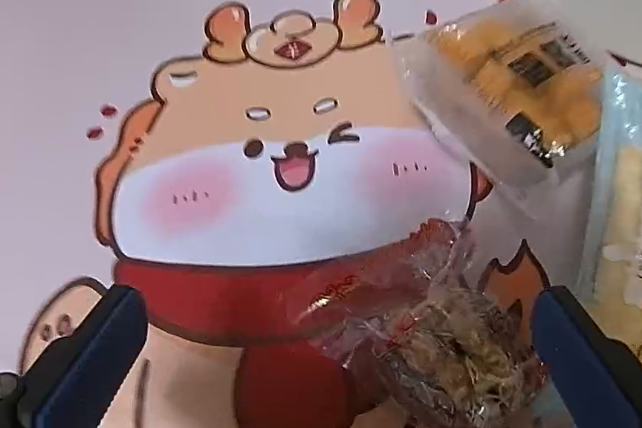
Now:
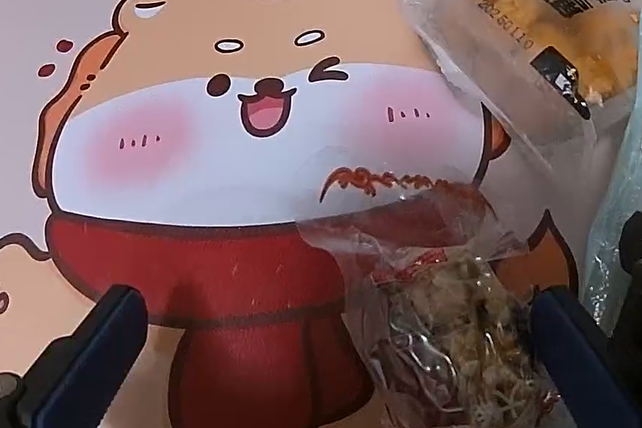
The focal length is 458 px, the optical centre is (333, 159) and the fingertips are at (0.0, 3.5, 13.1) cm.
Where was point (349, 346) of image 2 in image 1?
[373, 353]
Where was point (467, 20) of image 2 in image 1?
[453, 91]
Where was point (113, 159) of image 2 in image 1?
[169, 212]
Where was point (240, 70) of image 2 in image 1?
[270, 135]
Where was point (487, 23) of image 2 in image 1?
[470, 93]
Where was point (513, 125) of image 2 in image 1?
[493, 174]
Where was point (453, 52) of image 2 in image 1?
[443, 117]
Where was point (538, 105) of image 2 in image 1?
[512, 158]
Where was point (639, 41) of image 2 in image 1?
[600, 95]
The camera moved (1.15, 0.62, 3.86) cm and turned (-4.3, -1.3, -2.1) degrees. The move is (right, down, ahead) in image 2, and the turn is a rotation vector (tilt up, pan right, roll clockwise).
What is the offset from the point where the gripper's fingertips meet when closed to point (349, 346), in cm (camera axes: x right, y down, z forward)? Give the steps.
Same point in image 1: (373, 353)
Lens distortion: too large to triangulate
Estimated depth ≈ 12.3 cm
Right of the camera ≈ 0.5 cm
Down from the camera ≈ 5.3 cm
Offset = (right, down, depth) - fingertips = (0.5, 5.3, 12.3) - (0.0, 3.5, 13.1) = (0.5, 1.8, -0.8) cm
Between the fingers? maybe
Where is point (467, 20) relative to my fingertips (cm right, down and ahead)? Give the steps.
Same point in image 1: (453, 91)
Lens distortion: too large to triangulate
Estimated depth ≈ 13.7 cm
Right of the camera ≈ 4.3 cm
Down from the camera ≈ -4.4 cm
Offset = (right, down, depth) - fingertips = (4.3, -4.4, 13.7) - (0.0, 3.5, 13.1) = (4.3, -7.9, 0.6) cm
Between the fingers? no
